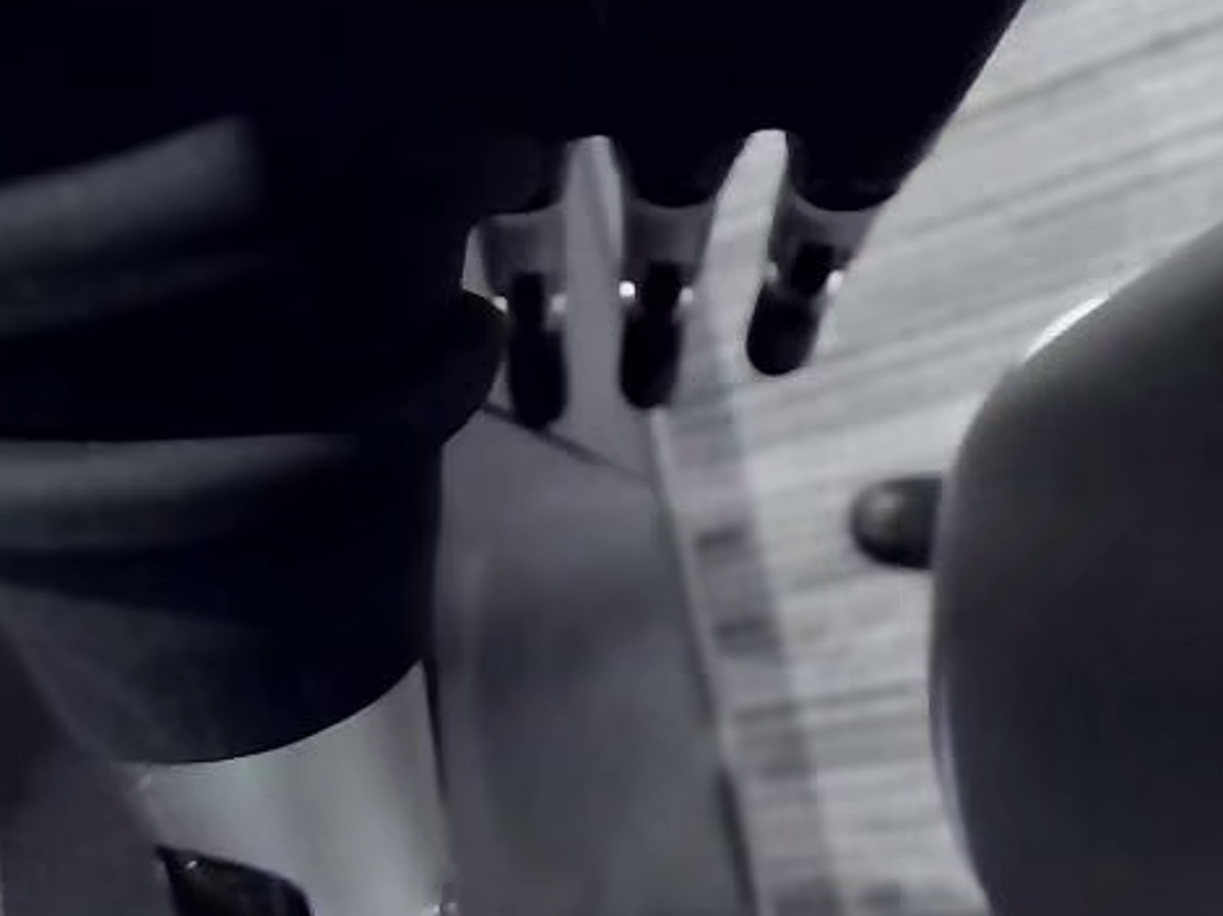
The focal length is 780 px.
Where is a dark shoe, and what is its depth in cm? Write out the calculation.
Pixel: (896, 511)
Endpoints: (886, 563), (899, 480)
Size in pixels = sqrt((899 - 886)**2 + (563 - 480)**2) = 84 px
Physical size ~ 5.9 cm
Depth = focal length * physical size / size in pixels = 780 * 5.9 / 84 = 54.8 cm
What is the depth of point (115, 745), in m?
0.07
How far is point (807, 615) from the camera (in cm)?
57.5
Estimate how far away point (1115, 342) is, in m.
0.18
